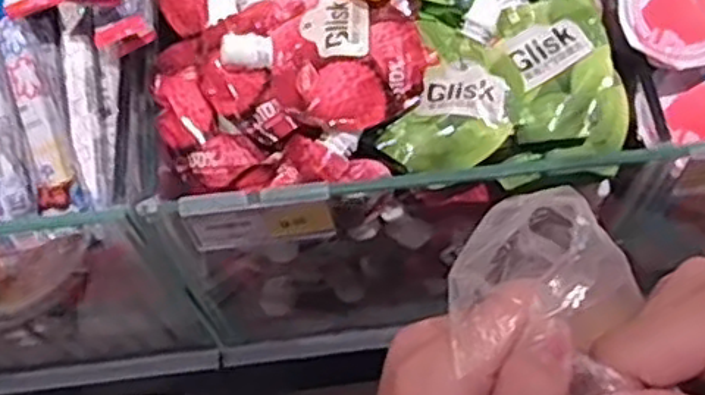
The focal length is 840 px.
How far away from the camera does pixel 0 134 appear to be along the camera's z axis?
1.662 ft

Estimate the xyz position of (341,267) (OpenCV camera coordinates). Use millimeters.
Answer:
(-7, 47, 587)

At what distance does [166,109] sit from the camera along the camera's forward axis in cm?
50.2

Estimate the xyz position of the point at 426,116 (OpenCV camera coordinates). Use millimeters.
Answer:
(43, -47, 482)

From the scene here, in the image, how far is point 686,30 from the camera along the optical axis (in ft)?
1.599

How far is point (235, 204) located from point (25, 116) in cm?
13.8

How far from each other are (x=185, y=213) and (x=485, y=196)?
17.8 cm

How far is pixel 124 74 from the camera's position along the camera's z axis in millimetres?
524

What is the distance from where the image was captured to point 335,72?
47.7 cm

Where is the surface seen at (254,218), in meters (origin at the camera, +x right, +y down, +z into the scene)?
(-0.055, 0.011, 0.486)

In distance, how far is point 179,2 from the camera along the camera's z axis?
53.8 centimetres

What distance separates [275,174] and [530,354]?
9.93 inches

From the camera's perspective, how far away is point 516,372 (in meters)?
0.258

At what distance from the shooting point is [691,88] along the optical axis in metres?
0.514

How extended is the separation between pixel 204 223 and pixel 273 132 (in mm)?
65

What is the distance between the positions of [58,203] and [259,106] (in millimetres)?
130

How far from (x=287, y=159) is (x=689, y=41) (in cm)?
24.9

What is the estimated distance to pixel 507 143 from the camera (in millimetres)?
481
